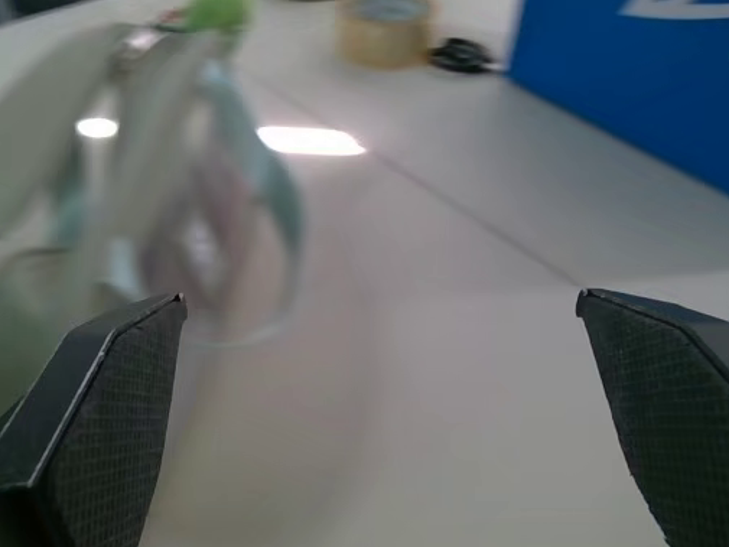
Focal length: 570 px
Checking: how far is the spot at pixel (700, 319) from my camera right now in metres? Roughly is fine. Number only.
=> 0.08
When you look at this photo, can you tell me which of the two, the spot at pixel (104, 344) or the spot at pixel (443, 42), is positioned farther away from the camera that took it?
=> spot at pixel (443, 42)
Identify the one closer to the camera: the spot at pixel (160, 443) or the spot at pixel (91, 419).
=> spot at pixel (91, 419)
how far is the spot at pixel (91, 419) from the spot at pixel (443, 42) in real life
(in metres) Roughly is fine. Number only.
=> 0.62
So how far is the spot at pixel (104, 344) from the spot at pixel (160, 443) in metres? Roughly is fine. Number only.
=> 0.02
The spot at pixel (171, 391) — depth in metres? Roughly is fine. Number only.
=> 0.09
